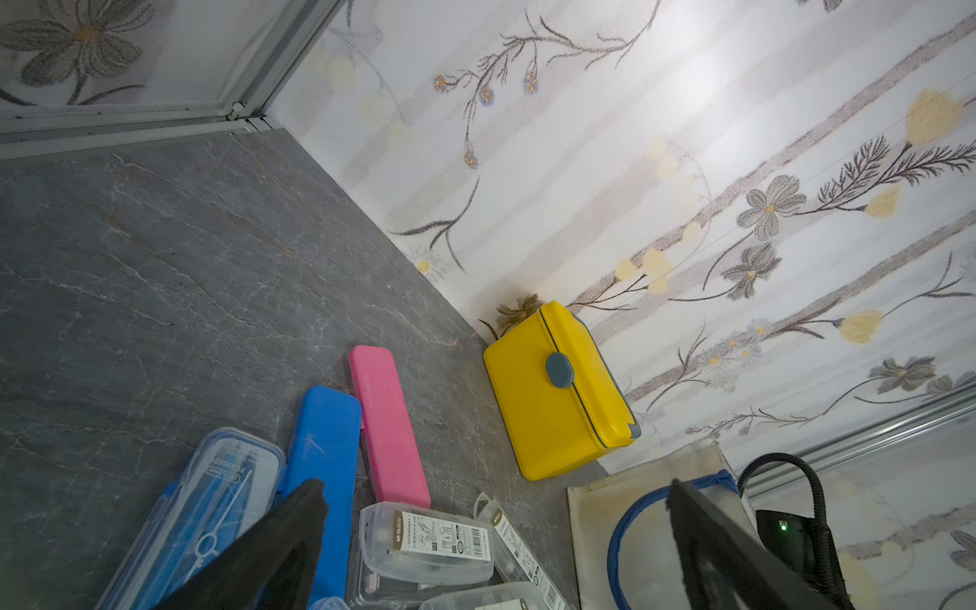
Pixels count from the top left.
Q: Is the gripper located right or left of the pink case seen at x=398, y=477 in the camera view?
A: Right
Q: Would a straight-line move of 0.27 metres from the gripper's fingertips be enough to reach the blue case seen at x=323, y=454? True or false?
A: True
